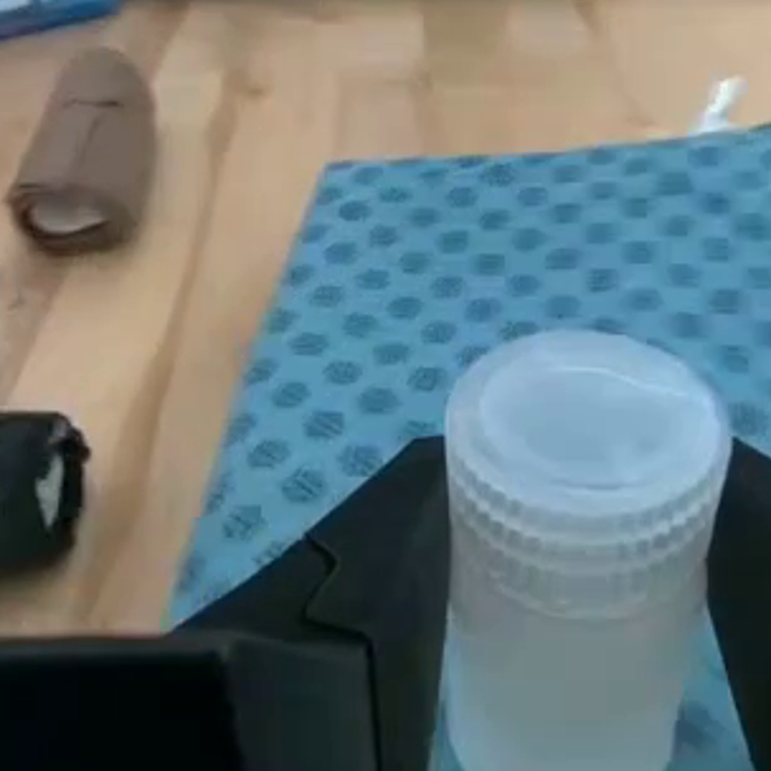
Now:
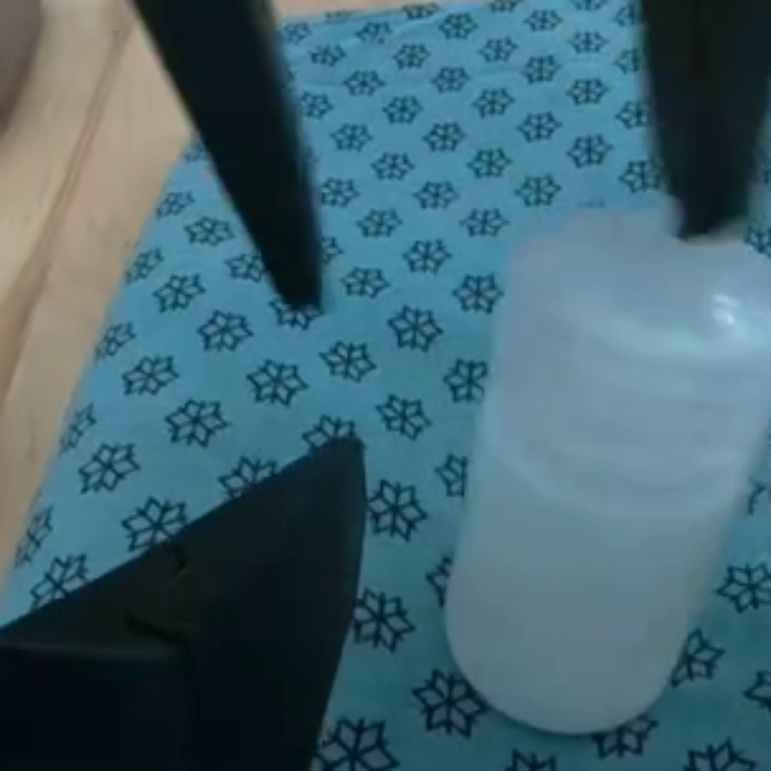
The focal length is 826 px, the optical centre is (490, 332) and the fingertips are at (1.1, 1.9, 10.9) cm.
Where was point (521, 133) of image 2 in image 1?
[548, 263]
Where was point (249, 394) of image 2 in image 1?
[343, 470]
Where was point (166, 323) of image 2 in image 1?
[280, 416]
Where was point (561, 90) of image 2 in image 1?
[581, 230]
